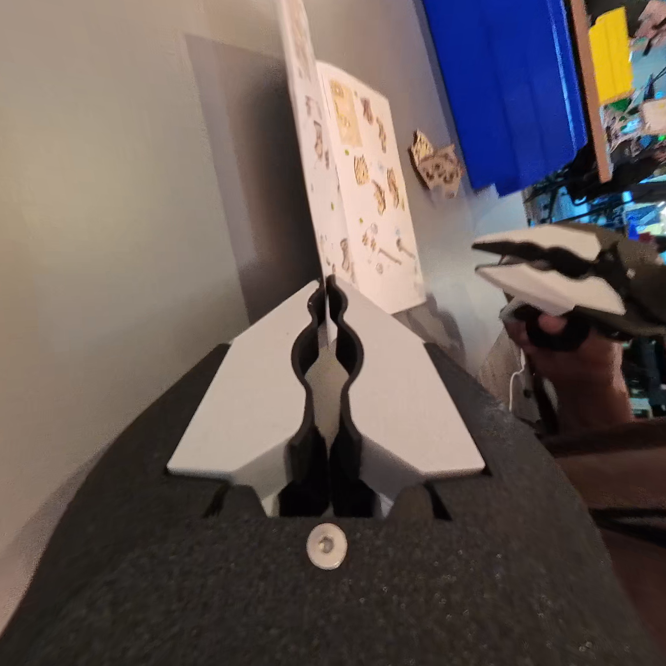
1. What's the distance to the surface at (431, 334) from the camera position, in m?
0.280 metres.
2. Give me the range from the camera to the surface at (225, 159). (Unit: m)
0.148 metres.
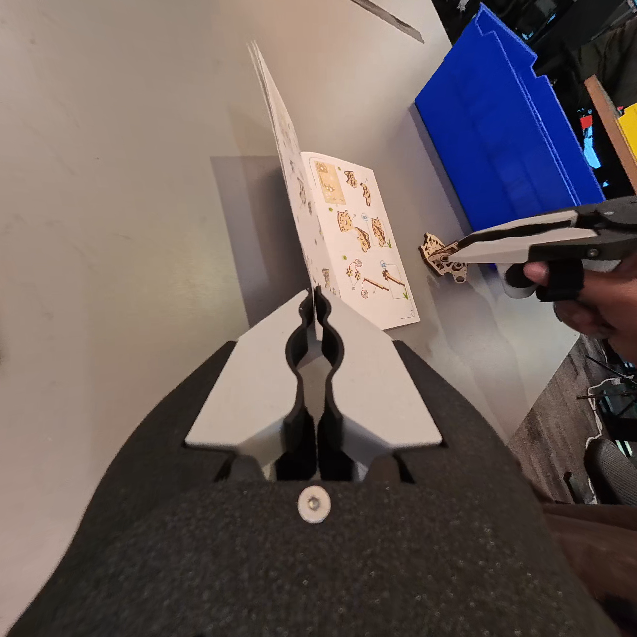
3. What's the distance to the surface at (429, 1) from the camera position, in m?
0.533 metres.
4. Give me the range from the camera to the surface at (129, 320). (Unit: m)
0.135 metres.
